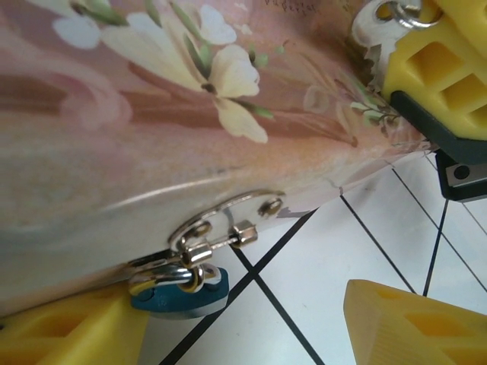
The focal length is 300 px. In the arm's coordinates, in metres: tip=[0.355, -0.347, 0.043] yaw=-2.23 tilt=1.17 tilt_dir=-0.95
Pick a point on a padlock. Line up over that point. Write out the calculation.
Padlock: pixel (166, 302)
Where the gripper would land: (198, 313)
Offset right in the picture ≈ -0.026 m
Offset up in the picture ≈ -0.007 m (measured parallel to the ground, though from here the point appears above the landing spot)
Picture right, in the arm's axes = (cos(yaw), sin(yaw)) = (cos(-2.23), sin(-2.23)) = (-0.612, -0.790)
Picture up, in the arm's axes = (-sin(yaw), cos(yaw)) = (0.790, -0.612)
Move = offset right × picture right + offset up × picture up = -0.026 × (-0.612, -0.790) + (-0.007) × (0.790, -0.612) = (0.010, 0.025) m
New position = tip + move = (0.355, -0.347) + (0.010, 0.025) = (0.365, -0.322) m
Length of the move = √(0.010² + 0.025²) = 0.027 m
Lined up before the move (within 0.02 m)? 0.027 ≥ 0.02, so no
